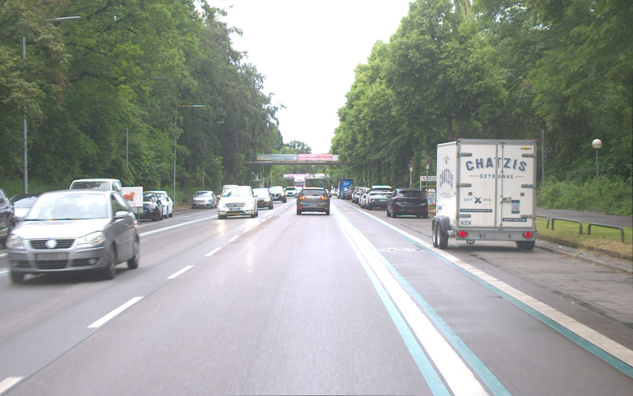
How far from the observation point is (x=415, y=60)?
56.0 meters

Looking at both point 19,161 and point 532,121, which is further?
point 532,121

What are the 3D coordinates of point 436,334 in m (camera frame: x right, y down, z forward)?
(1.23, 1.40, 11.35)

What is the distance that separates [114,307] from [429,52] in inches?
1736

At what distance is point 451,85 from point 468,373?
4810 cm

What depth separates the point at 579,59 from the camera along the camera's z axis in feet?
138

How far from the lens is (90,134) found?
53.3m

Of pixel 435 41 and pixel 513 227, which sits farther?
pixel 435 41

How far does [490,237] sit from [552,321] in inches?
514

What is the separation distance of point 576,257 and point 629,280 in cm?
548

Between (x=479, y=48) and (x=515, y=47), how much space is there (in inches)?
299

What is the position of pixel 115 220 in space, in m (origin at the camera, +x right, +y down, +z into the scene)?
(-3.27, 0.43, 18.62)

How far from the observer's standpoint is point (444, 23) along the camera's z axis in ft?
186

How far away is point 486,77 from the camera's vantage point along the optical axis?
5435 centimetres

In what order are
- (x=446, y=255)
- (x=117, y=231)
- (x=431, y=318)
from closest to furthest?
(x=431, y=318)
(x=117, y=231)
(x=446, y=255)

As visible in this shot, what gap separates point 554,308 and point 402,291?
266 cm

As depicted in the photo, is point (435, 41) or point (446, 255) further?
point (435, 41)

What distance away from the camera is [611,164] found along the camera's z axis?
6251cm

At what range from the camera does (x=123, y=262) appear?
1821cm

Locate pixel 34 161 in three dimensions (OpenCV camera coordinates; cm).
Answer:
(-1115, -128, 4498)

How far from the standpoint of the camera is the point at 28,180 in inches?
2048

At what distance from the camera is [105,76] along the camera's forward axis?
52494 mm

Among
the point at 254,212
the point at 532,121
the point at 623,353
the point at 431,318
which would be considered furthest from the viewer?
the point at 532,121
